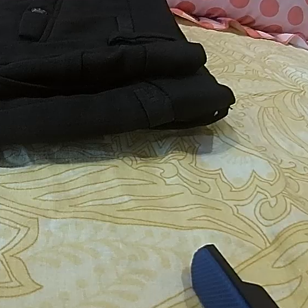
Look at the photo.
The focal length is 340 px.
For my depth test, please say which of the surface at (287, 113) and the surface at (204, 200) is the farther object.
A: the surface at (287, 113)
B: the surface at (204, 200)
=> A
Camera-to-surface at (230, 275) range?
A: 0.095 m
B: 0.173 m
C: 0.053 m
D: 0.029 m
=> A
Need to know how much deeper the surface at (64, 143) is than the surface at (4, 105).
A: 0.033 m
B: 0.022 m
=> B
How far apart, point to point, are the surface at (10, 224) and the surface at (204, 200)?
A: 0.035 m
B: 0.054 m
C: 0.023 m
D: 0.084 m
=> D
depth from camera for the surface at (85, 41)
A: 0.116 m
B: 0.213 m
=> B
